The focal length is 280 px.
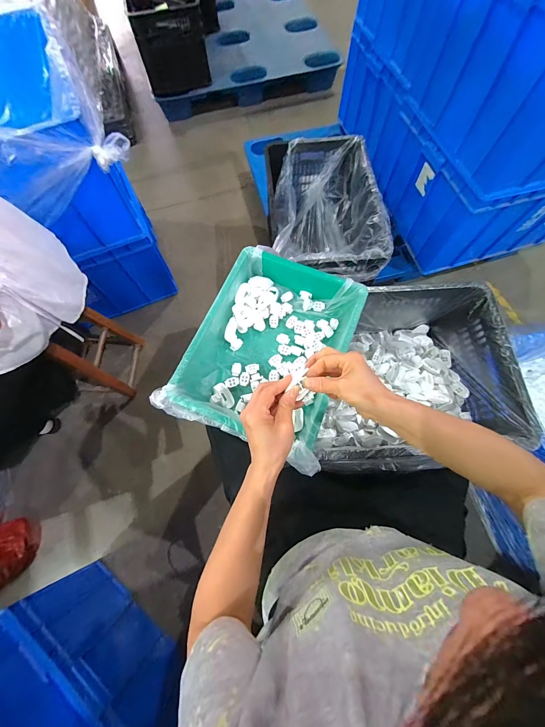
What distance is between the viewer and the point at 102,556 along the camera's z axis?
95.9 centimetres

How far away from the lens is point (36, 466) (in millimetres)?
1078

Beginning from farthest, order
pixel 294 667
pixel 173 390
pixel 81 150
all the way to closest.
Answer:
pixel 81 150 → pixel 173 390 → pixel 294 667

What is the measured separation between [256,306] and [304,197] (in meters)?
0.80

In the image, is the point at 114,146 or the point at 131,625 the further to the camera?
the point at 131,625

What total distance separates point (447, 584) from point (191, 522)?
960 mm

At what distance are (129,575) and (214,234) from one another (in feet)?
4.93

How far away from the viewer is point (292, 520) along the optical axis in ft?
1.57

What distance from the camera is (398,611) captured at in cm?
26.3

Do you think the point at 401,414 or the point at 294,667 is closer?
the point at 294,667

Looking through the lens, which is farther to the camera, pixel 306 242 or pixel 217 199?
pixel 217 199

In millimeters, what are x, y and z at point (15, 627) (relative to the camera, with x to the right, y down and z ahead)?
(-571, 588, 619)

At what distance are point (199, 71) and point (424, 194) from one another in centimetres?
142.4

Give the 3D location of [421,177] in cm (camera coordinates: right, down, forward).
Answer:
(55.2, -69.0, 102.9)

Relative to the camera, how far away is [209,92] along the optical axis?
1.58 meters

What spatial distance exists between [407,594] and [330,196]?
1.26 m

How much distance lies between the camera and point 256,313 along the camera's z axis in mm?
581

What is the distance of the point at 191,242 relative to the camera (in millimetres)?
1374

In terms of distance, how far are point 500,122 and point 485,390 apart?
71.0 cm

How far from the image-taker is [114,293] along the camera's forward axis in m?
1.10

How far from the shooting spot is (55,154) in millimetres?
651

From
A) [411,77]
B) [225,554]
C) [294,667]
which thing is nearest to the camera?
[294,667]

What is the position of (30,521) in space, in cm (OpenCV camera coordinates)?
(-87.6, 57.4, 100.8)
